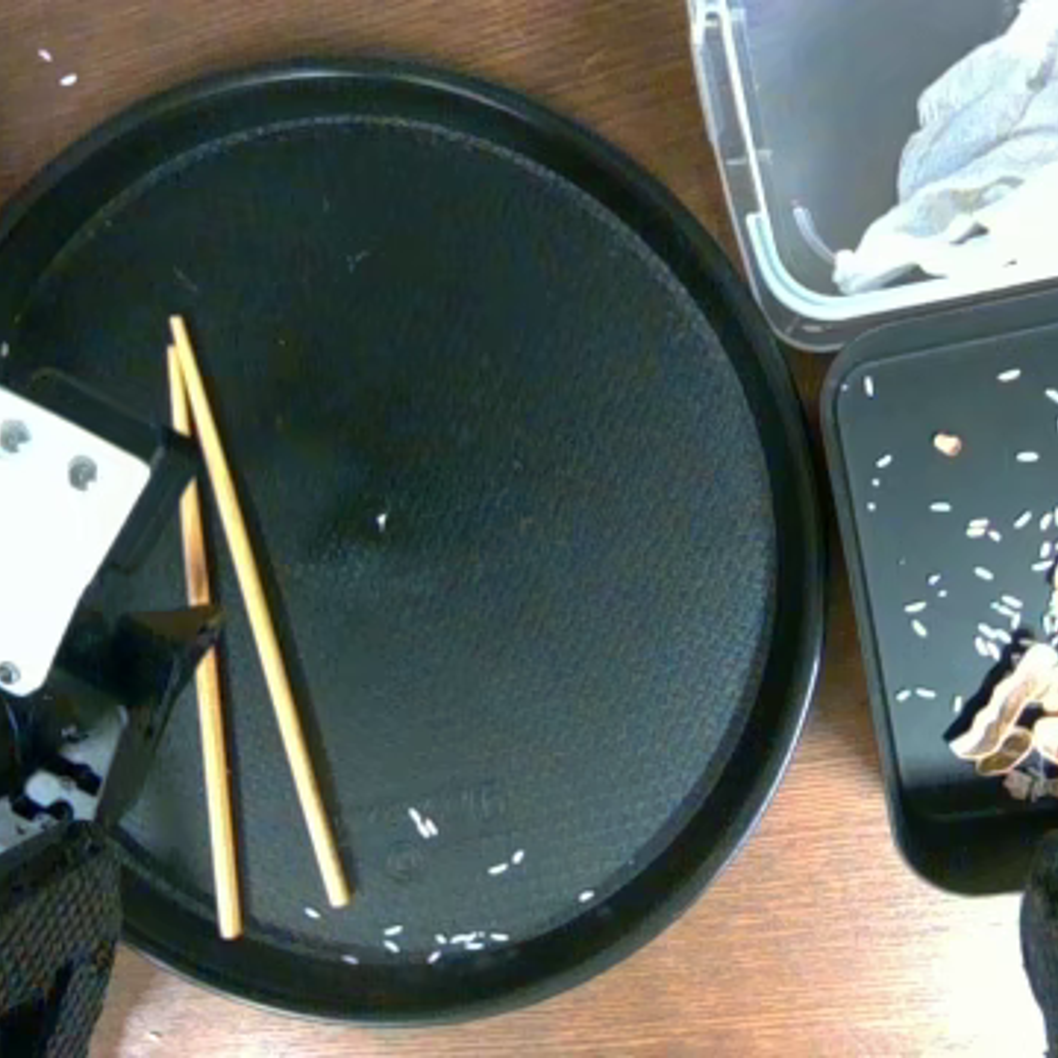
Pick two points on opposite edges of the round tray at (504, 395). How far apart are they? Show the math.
Real size ≈ 35.8 cm
Edge pixels: (268, 73), (565, 987)
Apparent size = √((565 − 268)² + (987 − 73)²) = 961 px
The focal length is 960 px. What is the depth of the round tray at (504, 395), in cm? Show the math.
Distance = focal length × real size / apparent size = 960 × 35.8 / 961 = 35.8 cm
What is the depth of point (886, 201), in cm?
32.3
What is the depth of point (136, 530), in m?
0.242
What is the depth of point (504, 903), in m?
0.374
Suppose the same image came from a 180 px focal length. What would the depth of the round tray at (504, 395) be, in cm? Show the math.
Distance = focal length × real size / apparent size = 180 × 35.8 / 961 = 6.7 cm
